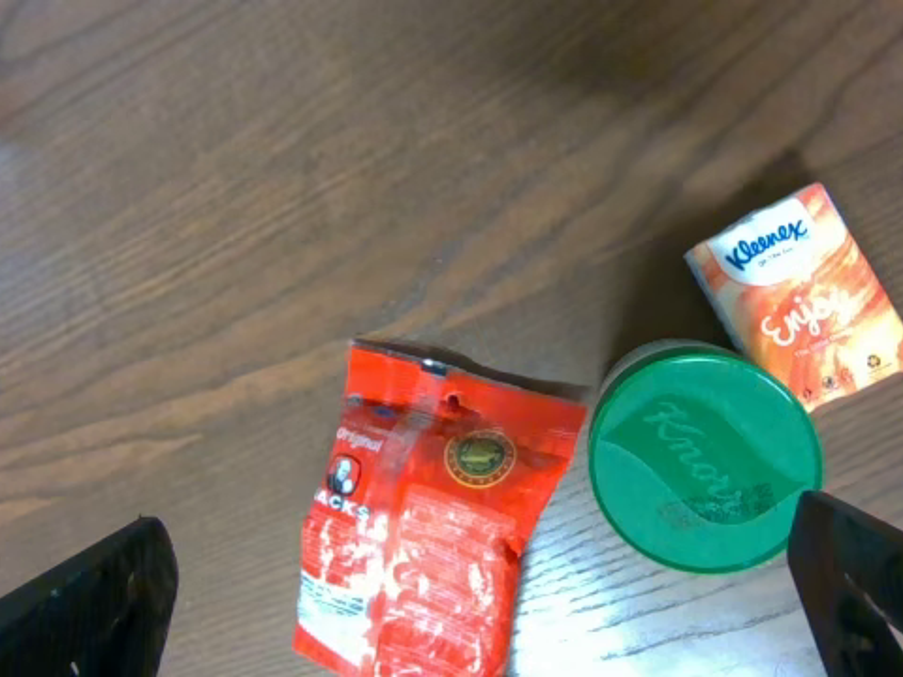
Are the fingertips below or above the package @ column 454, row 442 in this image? Below
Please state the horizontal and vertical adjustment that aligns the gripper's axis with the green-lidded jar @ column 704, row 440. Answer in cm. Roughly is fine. Right by 7 centimeters, then down by 3 centimeters
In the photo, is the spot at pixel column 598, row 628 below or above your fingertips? Below
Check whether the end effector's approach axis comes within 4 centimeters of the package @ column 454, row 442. No
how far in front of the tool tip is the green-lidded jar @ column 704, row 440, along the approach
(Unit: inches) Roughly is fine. 3 inches
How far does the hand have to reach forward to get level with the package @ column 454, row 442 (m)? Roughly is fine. 0.14 meters
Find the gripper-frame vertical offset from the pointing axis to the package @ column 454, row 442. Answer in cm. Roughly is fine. Down by 8 centimeters
